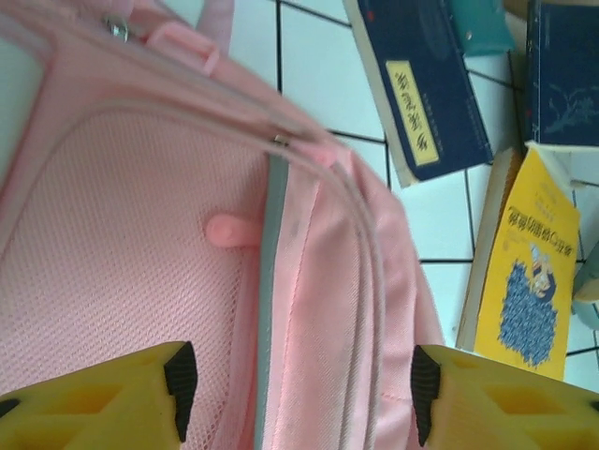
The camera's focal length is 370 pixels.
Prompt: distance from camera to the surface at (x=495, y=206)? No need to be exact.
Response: Close to 36 cm.

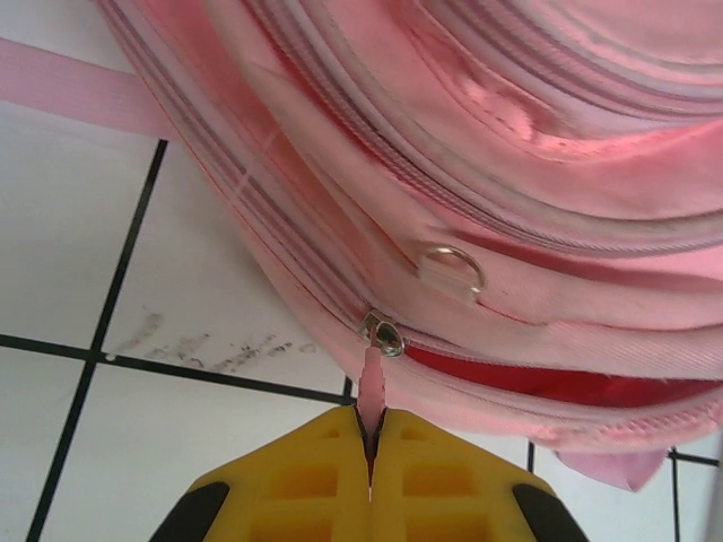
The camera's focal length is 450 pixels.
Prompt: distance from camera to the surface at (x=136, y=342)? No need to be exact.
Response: Close to 17 cm.

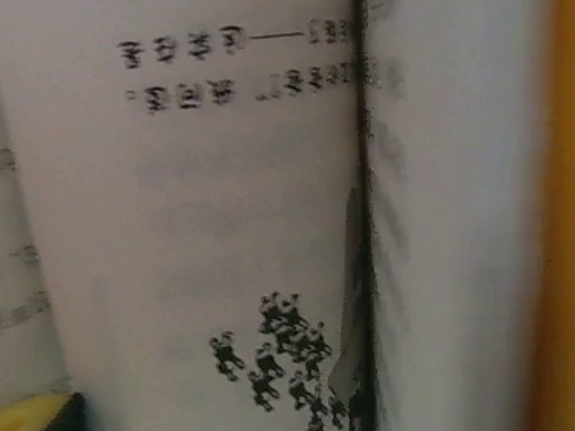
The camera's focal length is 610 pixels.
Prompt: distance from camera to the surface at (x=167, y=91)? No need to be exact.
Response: Close to 7 cm.

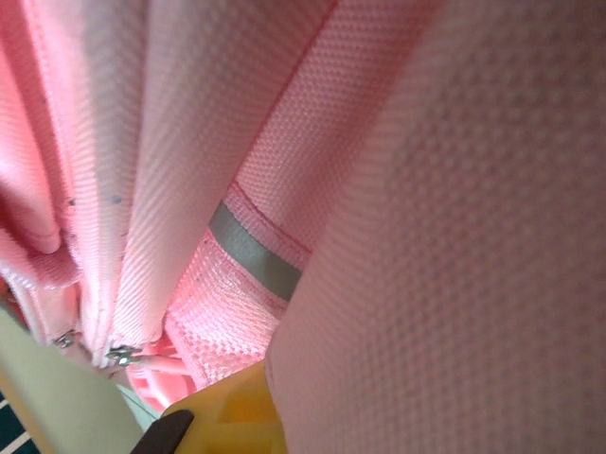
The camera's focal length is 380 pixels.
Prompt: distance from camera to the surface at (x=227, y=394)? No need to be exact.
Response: Close to 7 cm.

